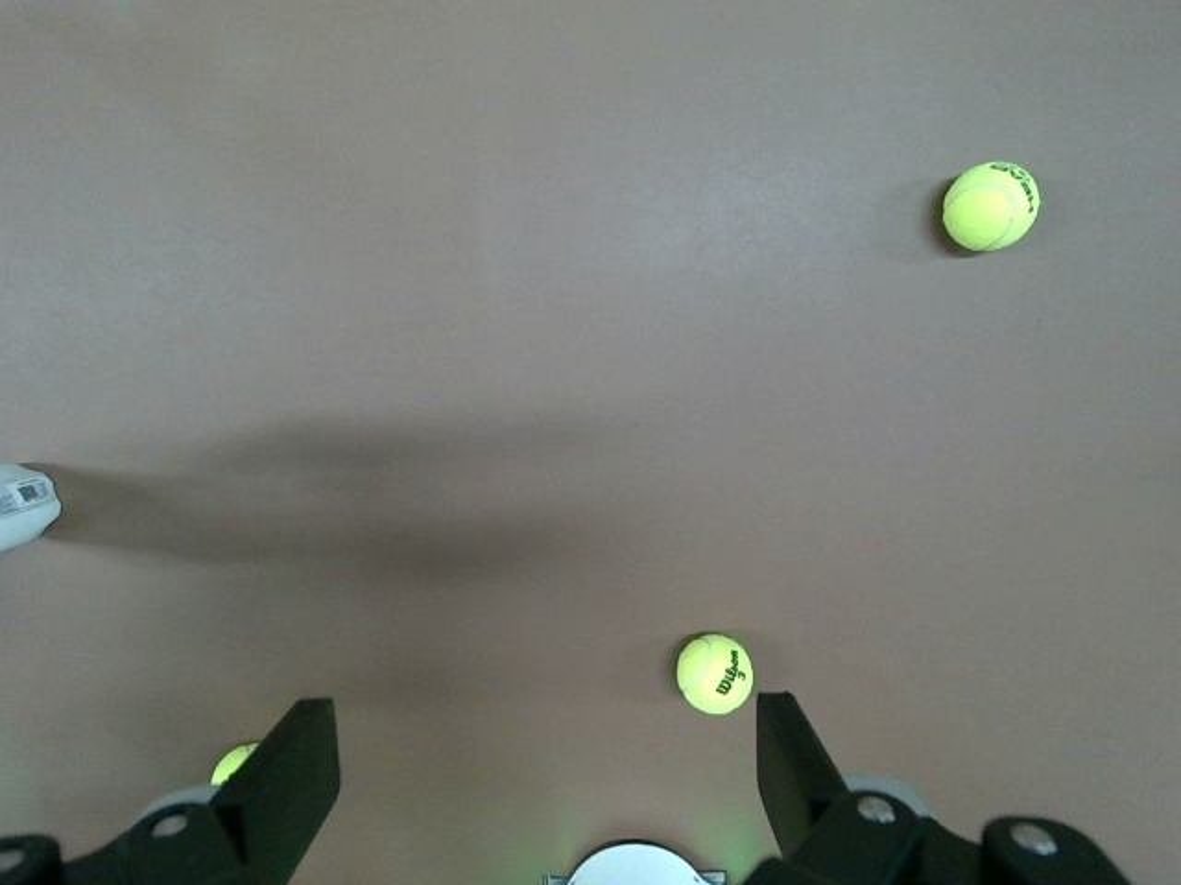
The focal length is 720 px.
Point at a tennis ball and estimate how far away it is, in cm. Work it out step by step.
Position in the image: (993, 201)
Edges: (991, 163), (991, 249)
Size in pixels = 249 - 163 = 86 px
Real size: about 6.5 cm
Distance = focal length * real size / size in pixels = 720 * 6.5 / 86 = 54.4 cm
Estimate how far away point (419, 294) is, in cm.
61.9
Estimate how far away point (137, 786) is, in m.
0.732
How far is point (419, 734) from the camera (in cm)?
70.8
